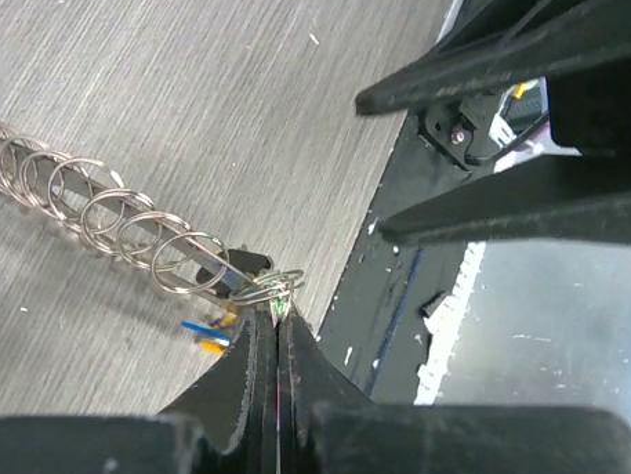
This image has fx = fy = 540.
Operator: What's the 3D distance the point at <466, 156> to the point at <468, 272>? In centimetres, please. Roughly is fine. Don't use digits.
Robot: Ten centimetres
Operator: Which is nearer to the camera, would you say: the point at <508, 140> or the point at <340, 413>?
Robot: The point at <340, 413>
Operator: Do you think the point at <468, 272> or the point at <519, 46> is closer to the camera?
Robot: The point at <519, 46>
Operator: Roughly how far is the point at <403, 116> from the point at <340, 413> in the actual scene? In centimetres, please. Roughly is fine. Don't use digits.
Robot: Forty-one centimetres
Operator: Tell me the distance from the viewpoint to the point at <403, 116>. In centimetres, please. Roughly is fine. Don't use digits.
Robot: Forty-two centimetres
